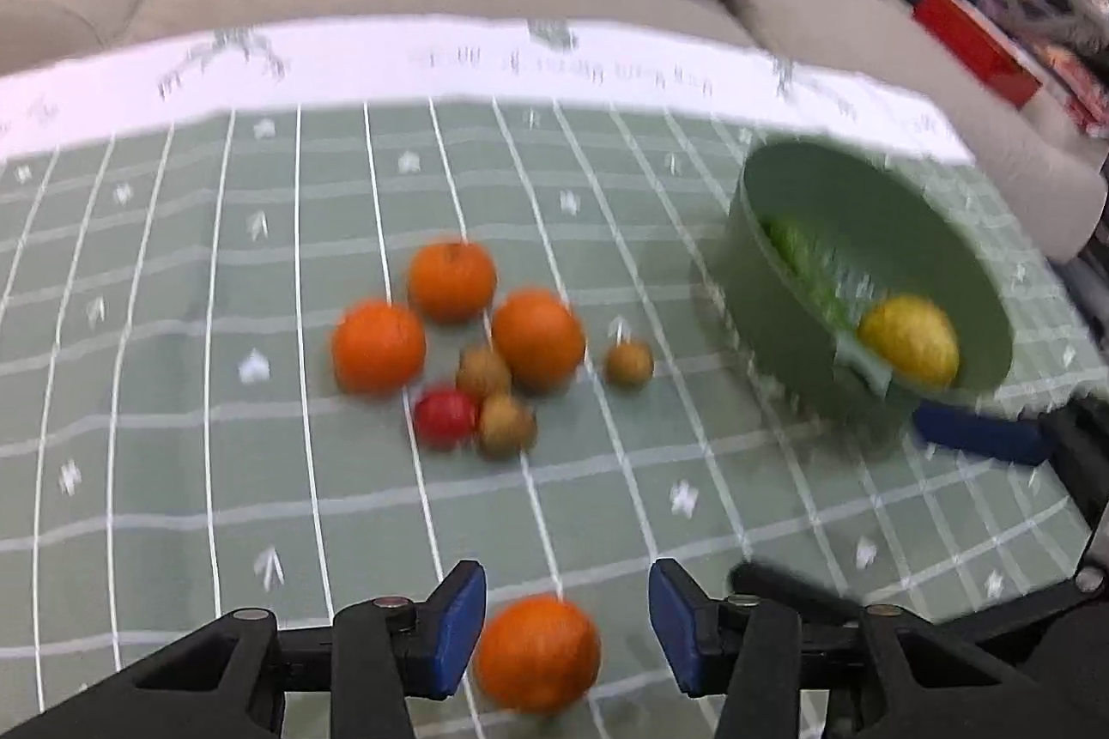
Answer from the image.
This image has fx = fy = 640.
(1) Is the x-value of the bumpy orange at <536, 335> larger than that of the green colander in the image?
A. no B. yes
Solution: A
(2) If a spotlight sweeping sideways lit the green colander first and then the bumpy orange at <536, 335>, which way was it moving, right or left?
A. left B. right
Solution: A
